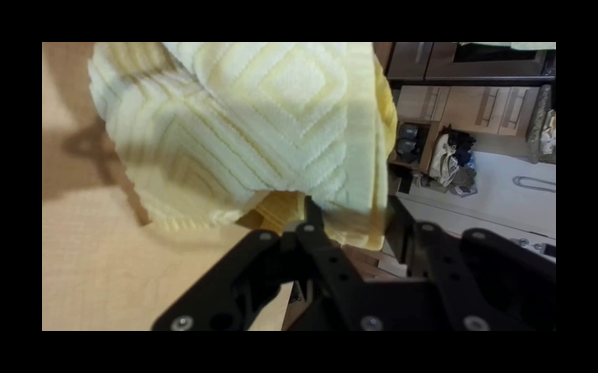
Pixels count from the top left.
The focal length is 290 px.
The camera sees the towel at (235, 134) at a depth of 152 mm.
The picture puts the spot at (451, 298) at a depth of 78 mm.
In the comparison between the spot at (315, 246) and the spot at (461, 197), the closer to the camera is the spot at (315, 246).
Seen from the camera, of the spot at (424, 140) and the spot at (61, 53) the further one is the spot at (424, 140).
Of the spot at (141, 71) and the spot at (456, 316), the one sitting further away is the spot at (141, 71).
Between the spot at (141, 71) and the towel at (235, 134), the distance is 63 mm.
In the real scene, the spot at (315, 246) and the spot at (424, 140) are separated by 1882 mm, point to point.
